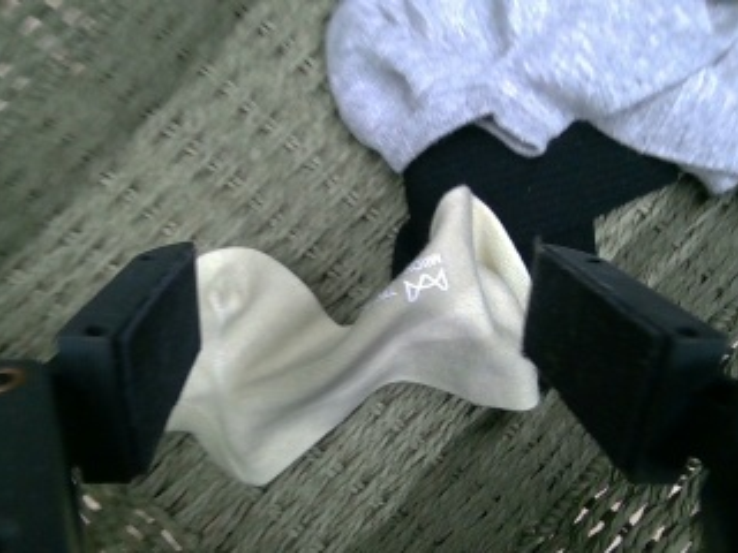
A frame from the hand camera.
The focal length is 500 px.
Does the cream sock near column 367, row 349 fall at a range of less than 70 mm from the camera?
no
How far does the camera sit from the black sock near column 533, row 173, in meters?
0.178
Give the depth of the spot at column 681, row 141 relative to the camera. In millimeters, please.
181
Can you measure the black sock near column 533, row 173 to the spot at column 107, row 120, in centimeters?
15.6
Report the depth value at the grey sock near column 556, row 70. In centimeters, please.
16.9
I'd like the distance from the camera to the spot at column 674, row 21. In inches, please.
6.7
